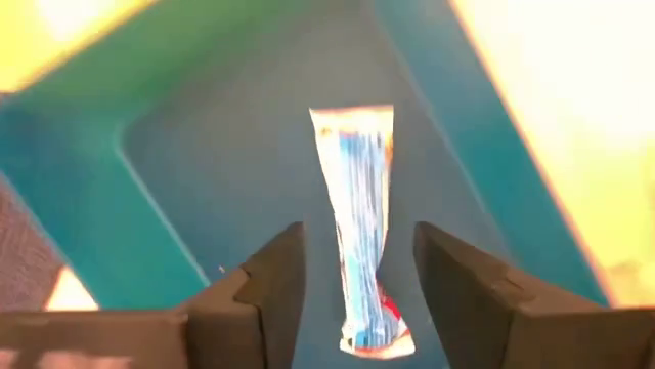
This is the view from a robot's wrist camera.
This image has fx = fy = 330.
1. Say the depth of the point at 18,146. Give it in millimetres. Return JSON.
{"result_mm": 139}
2. Can you estimate how far the point at 49,60 is from the point at 127,269, in millimetres? Return JSON.
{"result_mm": 137}
3. How far does the camera sit from the point at 49,60, in millimetres? Return JSON.
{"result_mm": 194}
4. Tell me if the point at 127,269 is nearer to the camera than 60 mm. Return JSON.
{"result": false}
5. At what distance from the camera does the point at 597,249 appear, in millimetres? Return JSON.
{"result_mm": 204}
6. Find the distance between the point at 198,210 and the point at 16,170. Give it in millimetres. Return JSON.
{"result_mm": 86}
7. Distance between the point at 467,336 and the point at 597,249 please
Give it in millimetres. Return JSON.
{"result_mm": 193}
